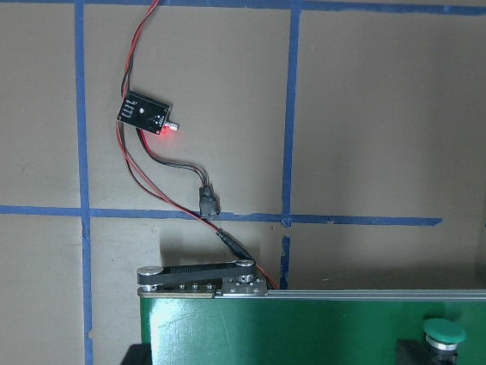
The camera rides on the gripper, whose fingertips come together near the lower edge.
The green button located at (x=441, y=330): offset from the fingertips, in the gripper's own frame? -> 19.8 centimeters to the right; 9.9 centimeters down; 24.8 centimeters forward
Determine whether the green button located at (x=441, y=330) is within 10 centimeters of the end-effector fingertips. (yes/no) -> no
